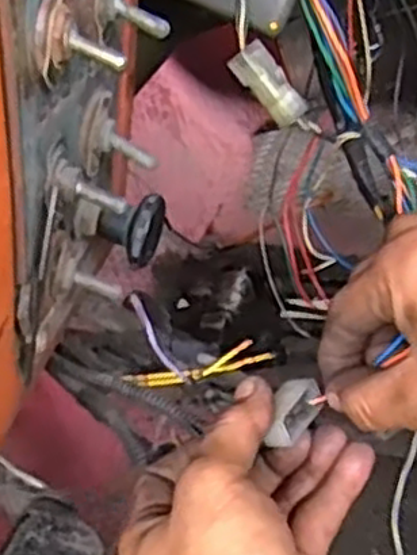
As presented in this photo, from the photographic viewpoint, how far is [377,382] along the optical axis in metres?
0.326

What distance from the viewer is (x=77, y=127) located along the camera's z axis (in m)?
0.291

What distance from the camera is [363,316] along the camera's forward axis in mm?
329

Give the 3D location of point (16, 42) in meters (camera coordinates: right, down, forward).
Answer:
(-0.050, -0.061, 0.229)

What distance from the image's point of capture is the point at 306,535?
368 mm

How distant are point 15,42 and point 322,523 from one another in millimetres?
236

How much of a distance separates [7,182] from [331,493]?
8.14 inches

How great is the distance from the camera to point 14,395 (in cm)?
28.5

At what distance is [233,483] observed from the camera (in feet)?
1.047

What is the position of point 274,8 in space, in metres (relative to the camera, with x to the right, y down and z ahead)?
(0.027, -0.108, 0.349)

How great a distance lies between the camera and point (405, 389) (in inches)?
12.25

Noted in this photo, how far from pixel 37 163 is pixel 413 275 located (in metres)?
0.132

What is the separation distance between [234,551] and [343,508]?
8.3 cm

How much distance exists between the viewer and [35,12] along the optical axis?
23.6cm

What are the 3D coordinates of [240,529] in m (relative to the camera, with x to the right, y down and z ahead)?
(0.011, 0.087, 0.304)

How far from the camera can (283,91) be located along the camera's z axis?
1.147 ft
